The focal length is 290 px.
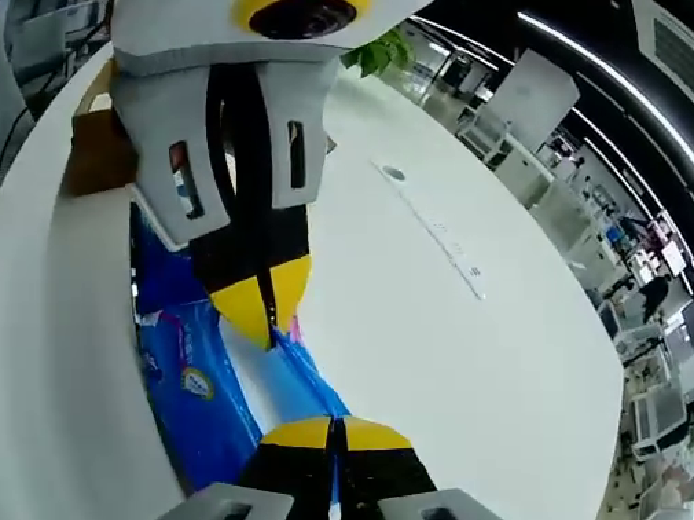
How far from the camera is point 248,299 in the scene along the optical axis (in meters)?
0.11

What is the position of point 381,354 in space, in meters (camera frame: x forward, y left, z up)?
(0.237, -0.030, -0.080)

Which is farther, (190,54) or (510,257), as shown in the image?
(510,257)

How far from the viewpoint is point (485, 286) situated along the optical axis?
0.38 metres

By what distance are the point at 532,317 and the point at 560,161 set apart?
17.586 ft

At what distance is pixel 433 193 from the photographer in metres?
0.50

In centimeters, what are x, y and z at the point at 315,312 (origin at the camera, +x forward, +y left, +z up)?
(23.6, 2.6, -4.4)

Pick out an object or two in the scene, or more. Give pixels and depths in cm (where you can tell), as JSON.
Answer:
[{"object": "pack", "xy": [206, 396], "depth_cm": 11.7}, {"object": "brown box", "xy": [92, 149]}, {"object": "green plant", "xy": [381, 55], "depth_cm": 58.3}]

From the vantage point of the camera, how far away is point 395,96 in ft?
3.32

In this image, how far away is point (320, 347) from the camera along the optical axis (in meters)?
0.22

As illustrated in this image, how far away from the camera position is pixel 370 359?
0.751 ft

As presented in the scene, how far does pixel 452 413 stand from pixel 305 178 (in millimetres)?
234

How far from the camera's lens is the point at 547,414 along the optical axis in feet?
0.90

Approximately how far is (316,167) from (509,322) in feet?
1.19

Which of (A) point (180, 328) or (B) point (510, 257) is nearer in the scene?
(A) point (180, 328)

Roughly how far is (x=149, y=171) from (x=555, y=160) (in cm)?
589.2

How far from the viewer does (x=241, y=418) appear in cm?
11.1

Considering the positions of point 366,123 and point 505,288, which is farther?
point 366,123
